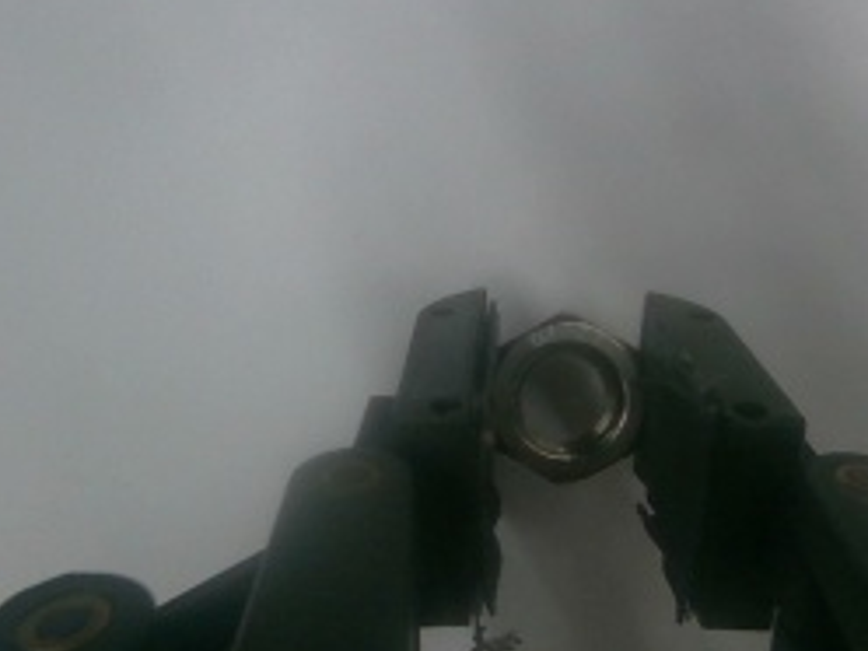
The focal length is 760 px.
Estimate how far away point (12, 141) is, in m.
0.124
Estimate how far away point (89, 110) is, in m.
0.124
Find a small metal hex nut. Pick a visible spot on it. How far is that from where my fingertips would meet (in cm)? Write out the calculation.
Where the fingertips would meet: at (548, 361), depth ≈ 11.2 cm
Small metal hex nut: at (561, 390), depth ≈ 9.4 cm
Ahead = object depth − fingertip depth = 9.4 − 11.2 = -1.8 cm
Right of the fingertips ≈ 0.0 cm
Down from the fingertips ≈ 0.2 cm
Distance = √(ahead² + right² + down²) = √((-1.8)² + 0.0² + 0.2²) = 1.8 cm
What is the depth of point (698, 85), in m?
0.124
